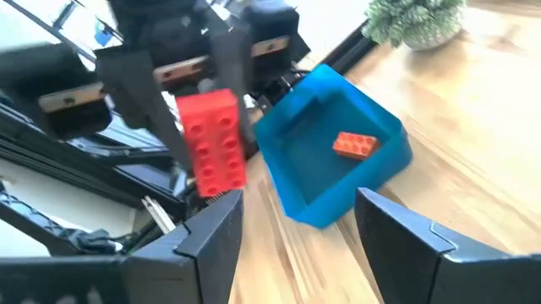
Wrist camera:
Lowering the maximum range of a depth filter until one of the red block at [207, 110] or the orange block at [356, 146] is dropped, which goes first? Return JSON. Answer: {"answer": "the orange block"}
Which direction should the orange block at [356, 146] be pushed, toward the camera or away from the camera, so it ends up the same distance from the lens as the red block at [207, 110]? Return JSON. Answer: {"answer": "toward the camera"}
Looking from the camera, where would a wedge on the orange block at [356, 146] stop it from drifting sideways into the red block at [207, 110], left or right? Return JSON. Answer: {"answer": "left"}
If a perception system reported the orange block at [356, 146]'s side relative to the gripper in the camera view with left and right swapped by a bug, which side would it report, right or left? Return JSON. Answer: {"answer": "left"}
